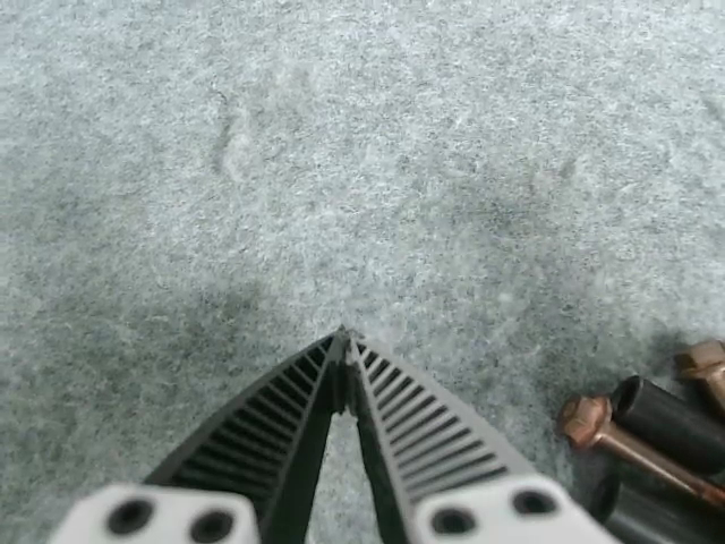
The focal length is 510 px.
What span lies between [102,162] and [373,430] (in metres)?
0.18

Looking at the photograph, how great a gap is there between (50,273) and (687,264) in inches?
9.58

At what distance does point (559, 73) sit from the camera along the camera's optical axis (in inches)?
9.32

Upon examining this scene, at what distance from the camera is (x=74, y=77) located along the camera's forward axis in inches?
9.05

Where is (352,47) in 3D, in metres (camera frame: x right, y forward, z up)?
(-0.005, 0.240, 0.106)

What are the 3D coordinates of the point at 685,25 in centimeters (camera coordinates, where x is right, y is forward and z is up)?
(16.0, 25.1, 12.2)

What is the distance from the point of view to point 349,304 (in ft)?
0.62

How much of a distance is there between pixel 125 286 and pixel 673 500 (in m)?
0.20

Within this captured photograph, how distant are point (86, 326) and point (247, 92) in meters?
0.12

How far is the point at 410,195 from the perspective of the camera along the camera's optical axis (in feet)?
0.69

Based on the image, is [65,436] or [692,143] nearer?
[65,436]

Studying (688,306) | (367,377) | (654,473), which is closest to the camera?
(367,377)

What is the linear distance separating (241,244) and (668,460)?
0.17 metres

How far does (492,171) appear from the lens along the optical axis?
0.21 m

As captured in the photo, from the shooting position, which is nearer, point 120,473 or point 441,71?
point 120,473

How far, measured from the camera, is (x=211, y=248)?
19.7 centimetres

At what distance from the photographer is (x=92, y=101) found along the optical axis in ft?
0.74

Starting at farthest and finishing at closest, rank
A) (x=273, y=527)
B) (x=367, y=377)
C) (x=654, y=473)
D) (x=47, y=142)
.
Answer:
(x=47, y=142) > (x=654, y=473) > (x=367, y=377) > (x=273, y=527)

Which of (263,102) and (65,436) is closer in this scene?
(65,436)

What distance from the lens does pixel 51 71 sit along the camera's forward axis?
0.23 metres

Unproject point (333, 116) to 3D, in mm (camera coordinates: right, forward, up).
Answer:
(-13, 224, 69)

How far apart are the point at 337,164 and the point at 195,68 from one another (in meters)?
0.08

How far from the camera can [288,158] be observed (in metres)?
0.21
